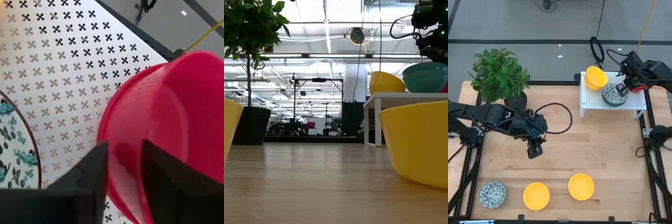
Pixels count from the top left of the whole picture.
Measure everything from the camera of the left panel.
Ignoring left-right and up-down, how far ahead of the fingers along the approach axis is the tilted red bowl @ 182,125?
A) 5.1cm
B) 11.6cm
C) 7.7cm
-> A
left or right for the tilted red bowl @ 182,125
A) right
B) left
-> A
